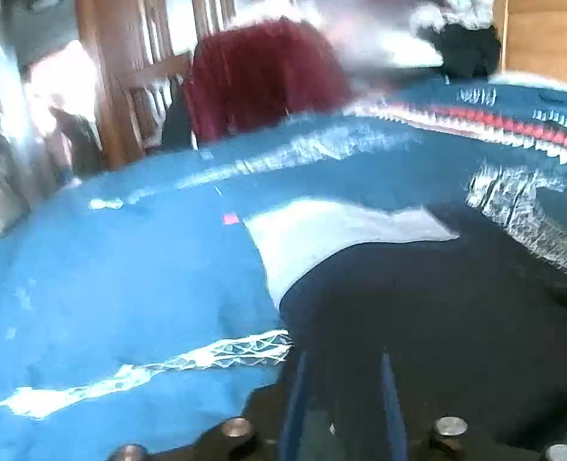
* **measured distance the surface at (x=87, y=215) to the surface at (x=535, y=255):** 802 millimetres
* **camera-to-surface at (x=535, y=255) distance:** 302 millimetres
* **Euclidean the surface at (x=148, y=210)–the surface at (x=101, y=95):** 1536 millimetres
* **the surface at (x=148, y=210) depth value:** 674 millimetres
